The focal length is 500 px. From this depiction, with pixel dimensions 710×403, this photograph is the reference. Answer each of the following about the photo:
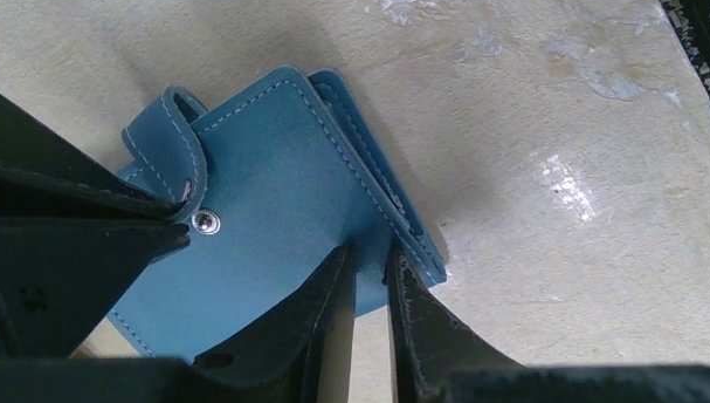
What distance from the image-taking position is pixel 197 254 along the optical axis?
15.5 centimetres

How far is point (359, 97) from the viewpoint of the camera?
14.2 centimetres

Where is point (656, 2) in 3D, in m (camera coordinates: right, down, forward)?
(0.073, -0.048, 0.113)

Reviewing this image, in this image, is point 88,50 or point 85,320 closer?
point 85,320

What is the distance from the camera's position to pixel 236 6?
13.7cm

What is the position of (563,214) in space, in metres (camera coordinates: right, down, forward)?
(0.062, 0.004, 0.144)

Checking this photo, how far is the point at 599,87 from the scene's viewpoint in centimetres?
12.5

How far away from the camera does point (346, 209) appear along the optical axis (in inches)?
5.51

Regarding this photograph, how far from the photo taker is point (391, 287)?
0.365 ft

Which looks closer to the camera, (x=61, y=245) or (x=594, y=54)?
(x=61, y=245)

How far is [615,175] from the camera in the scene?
13.5cm

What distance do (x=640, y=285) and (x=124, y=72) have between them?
0.558ft

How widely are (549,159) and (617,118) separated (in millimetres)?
21

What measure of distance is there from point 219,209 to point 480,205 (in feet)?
0.249

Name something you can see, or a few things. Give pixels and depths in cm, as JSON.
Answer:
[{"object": "teal card holder", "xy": [281, 184], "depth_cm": 14.0}]

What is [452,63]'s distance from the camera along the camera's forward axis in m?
0.131

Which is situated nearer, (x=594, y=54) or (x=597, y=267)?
(x=594, y=54)

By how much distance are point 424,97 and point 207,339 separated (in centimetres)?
10.3
